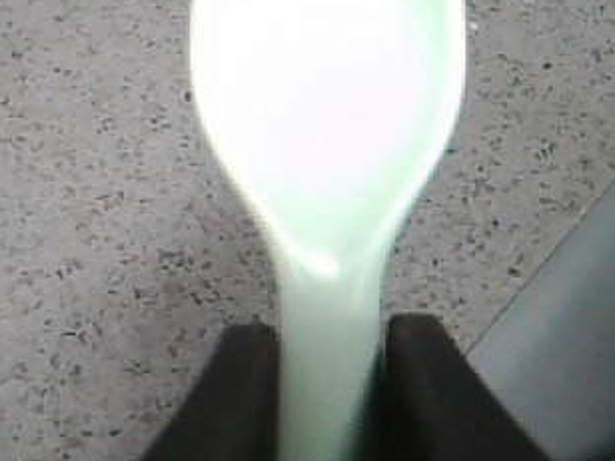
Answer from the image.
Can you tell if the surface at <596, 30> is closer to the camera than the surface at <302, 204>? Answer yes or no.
no
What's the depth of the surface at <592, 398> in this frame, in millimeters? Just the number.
1138
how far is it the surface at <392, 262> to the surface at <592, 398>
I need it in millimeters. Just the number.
920
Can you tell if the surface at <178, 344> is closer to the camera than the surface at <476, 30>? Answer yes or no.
yes
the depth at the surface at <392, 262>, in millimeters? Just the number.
286
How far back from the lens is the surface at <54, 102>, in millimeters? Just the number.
300
